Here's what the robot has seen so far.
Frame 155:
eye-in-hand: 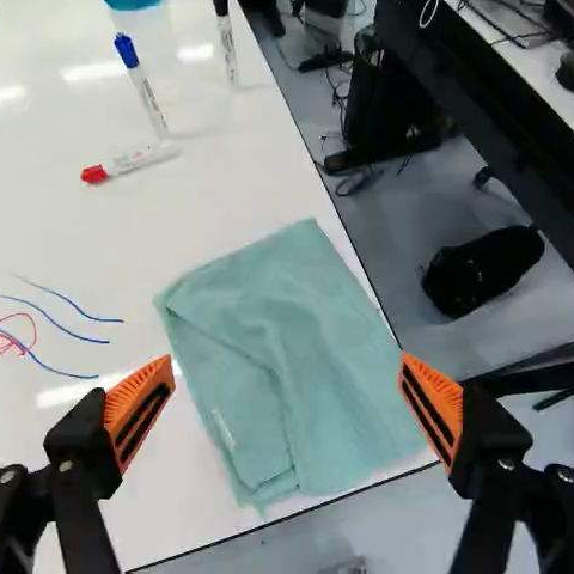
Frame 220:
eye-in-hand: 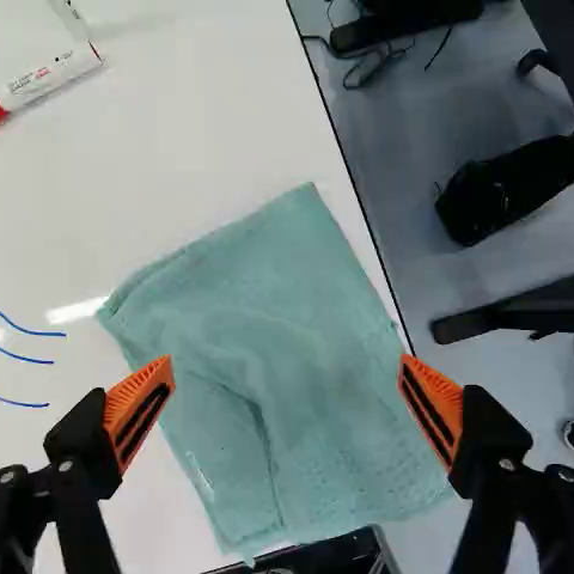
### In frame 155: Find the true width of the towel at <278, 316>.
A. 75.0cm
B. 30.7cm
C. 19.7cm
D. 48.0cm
C.

